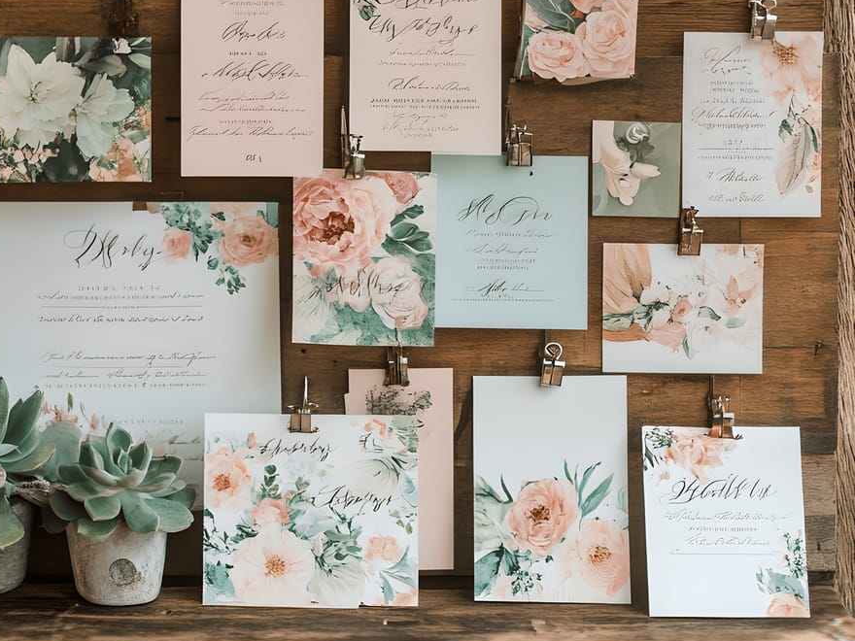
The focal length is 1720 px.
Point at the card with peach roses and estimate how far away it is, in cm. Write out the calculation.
Location: (549, 489)
Edge pixels: (549, 390), (552, 600)
Apparent span = sqrt((552 - 549)**2 + (600 - 390)**2) = 210 px
Real span ~ 14.1 cm
Distance = focal length * real span / apparent span = 1720 * 14.1 / 210 = 115.5 cm
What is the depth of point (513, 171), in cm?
116.0
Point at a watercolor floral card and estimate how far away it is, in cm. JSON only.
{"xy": [35, 109], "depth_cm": 114.4}
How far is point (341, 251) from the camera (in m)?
1.152
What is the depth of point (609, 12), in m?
1.139
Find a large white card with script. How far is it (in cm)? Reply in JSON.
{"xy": [131, 310], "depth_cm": 117.4}
